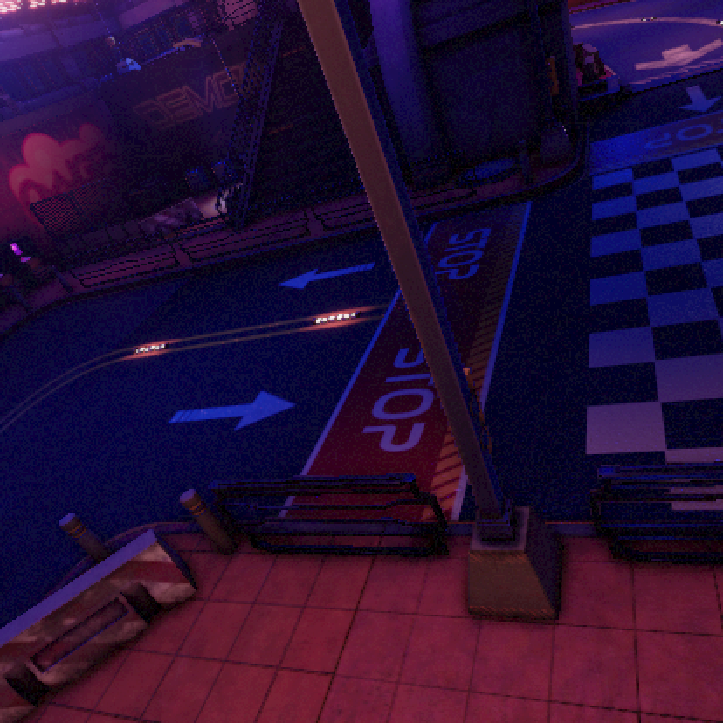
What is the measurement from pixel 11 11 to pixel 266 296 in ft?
74.8

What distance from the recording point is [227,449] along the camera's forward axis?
9.86 metres

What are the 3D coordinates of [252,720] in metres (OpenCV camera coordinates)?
(-1.05, 3.51, 5.29)

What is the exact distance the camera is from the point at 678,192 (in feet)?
38.7

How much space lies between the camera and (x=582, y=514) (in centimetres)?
603

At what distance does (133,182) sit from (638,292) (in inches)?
1190

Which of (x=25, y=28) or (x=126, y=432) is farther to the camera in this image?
(x=25, y=28)

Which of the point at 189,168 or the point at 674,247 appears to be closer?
the point at 674,247

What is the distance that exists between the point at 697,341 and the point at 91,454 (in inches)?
437

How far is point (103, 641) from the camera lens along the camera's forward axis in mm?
6586

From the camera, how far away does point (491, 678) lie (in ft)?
15.5

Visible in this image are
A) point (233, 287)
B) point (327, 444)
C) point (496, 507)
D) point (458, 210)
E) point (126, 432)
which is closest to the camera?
point (496, 507)

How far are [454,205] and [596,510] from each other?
1212 centimetres

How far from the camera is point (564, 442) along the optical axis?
7036mm

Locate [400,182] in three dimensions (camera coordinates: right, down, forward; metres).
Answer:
(0.25, -1.07, 3.49)

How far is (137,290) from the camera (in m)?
20.6

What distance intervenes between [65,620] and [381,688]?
3822 millimetres

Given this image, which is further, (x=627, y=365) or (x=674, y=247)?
(x=674, y=247)

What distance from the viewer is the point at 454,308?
11.1m

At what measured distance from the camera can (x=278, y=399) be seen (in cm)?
1068

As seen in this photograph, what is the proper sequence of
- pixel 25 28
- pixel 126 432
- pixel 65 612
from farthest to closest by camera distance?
pixel 25 28
pixel 126 432
pixel 65 612

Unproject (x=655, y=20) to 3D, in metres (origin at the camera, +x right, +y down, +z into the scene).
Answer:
(14.98, -17.16, 28.61)

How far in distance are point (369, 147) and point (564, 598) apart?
437 centimetres
